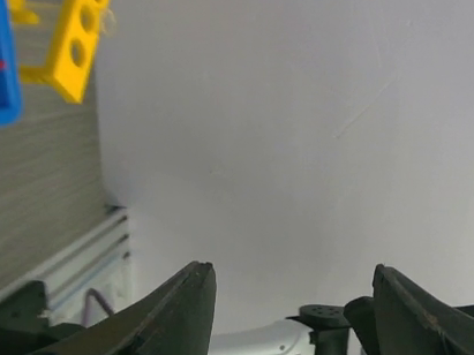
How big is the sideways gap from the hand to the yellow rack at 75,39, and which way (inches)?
6.9 in to the left, roughly.
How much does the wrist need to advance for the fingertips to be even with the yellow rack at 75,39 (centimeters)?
Around 25.7 cm forward.
